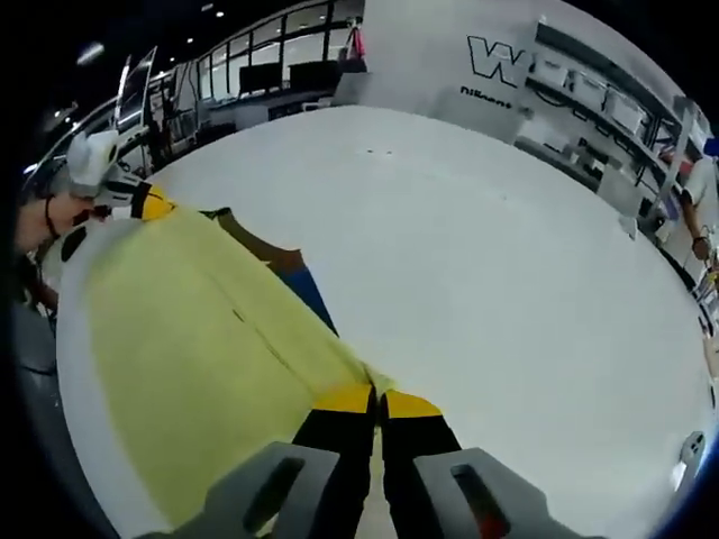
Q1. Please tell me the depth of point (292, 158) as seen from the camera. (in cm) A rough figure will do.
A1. 33 centimetres.

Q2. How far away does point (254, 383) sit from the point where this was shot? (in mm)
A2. 107 millimetres.

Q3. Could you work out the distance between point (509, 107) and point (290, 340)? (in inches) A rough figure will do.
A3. 104 inches.

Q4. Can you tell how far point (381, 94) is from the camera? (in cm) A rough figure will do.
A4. 199 centimetres.

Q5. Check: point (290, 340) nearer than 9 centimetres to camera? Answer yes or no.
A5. No.

